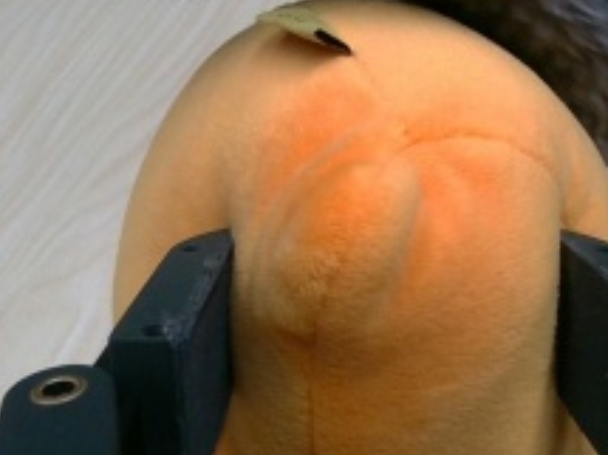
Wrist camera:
is the spot at pixel (69, 1) more distant from the lens than the spot at pixel (221, 309) Yes.
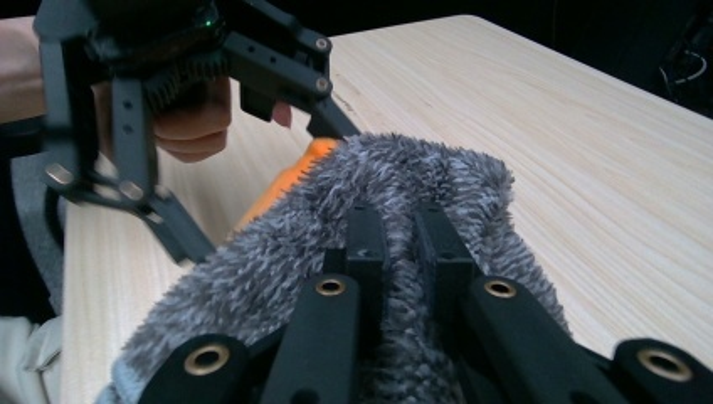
is the spot at pixel (125, 270) more distant from the lens than the spot at pixel (547, 152) No.
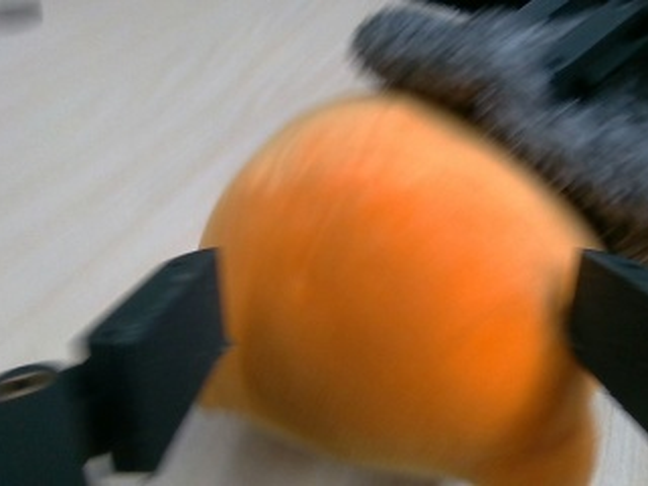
is the spot at pixel (630, 167) more distant from the lens than the spot at pixel (49, 75) No.
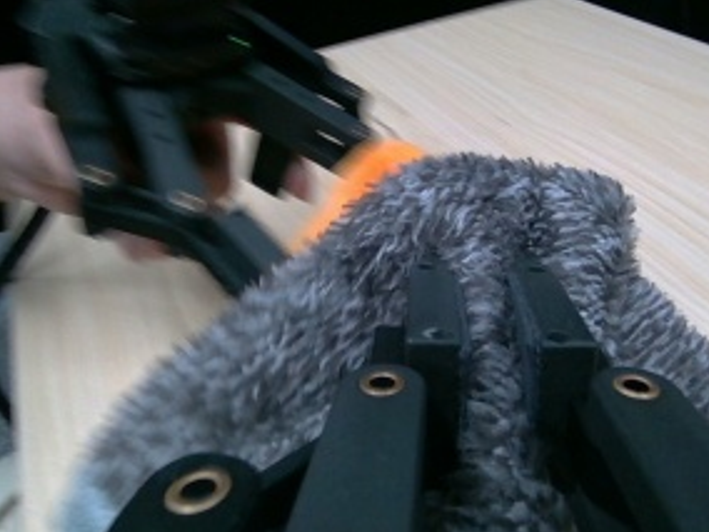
is the spot at pixel (360, 101) more distant from the lens than the spot at pixel (513, 513) Yes.
